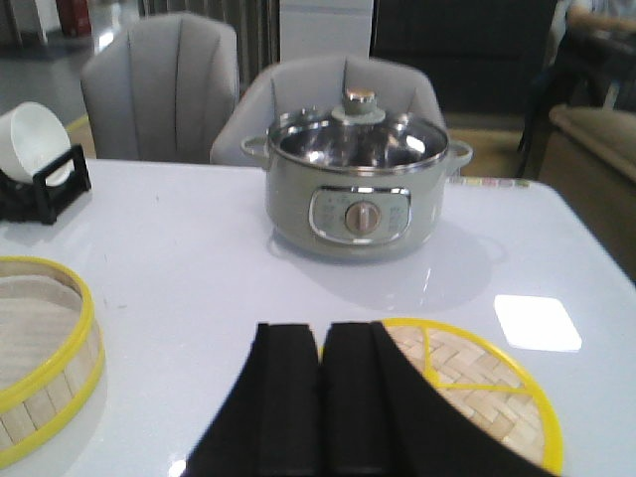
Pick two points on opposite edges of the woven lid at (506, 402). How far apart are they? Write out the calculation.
Physical size ~ 17.8 cm
Endpoints: (407, 318), (562, 449)
Apparent size = sqrt((562 - 407)**2 + (449 - 318)**2) = 203 px
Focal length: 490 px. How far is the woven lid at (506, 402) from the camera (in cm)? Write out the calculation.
Distance = focal length * physical size / apparent size = 490 * 17.8 / 203 = 43.0 cm
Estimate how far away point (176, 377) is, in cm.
46.6
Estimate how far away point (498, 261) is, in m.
0.65
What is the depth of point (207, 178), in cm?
84.6
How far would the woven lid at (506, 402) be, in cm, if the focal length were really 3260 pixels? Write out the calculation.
Distance = focal length * physical size / apparent size = 3260 * 17.8 / 203 = 285.9 cm
